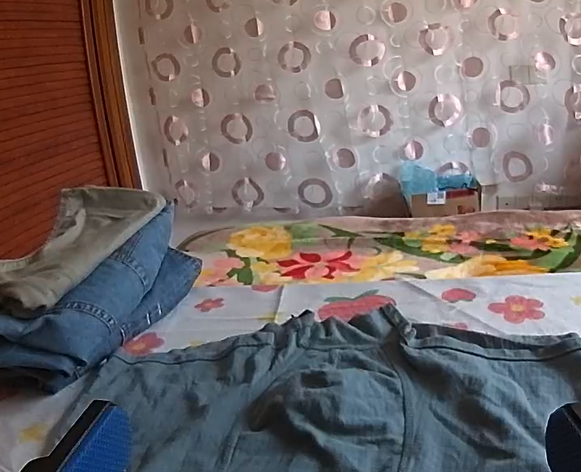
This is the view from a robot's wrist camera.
depth of point [65, 204]
I need it in m. Answer in JSON.
Answer:
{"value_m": 0.57}
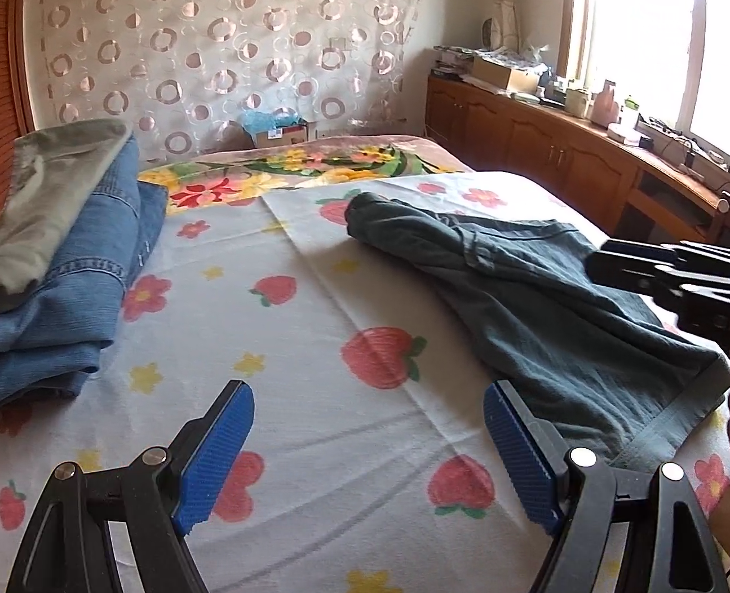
depth of point [632, 111]
I need it in m. Answer in JSON.
Answer:
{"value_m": 1.07}
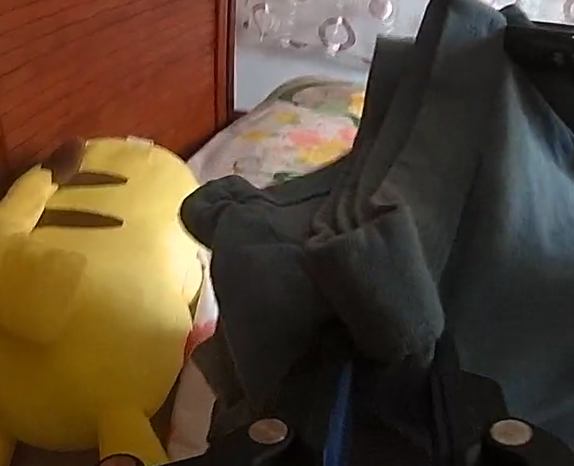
depth of point [134, 369]
I need it in m. Answer in JSON.
Answer:
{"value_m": 0.39}
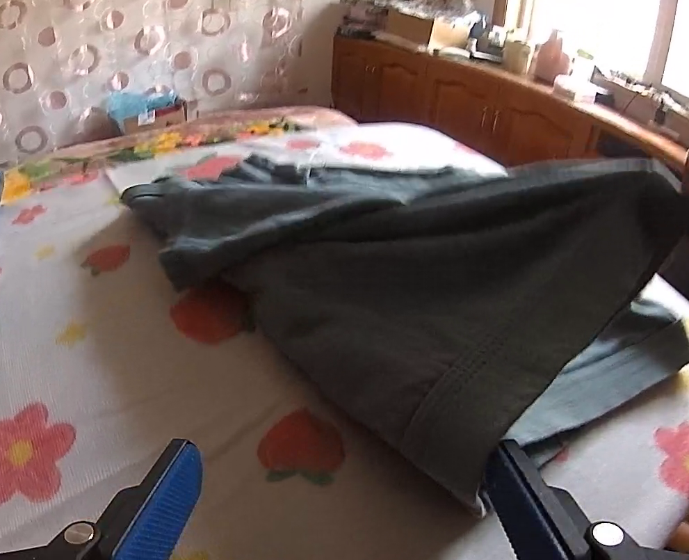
depth of point [242, 378]
I need it in m. Answer in JSON.
Answer:
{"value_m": 0.19}
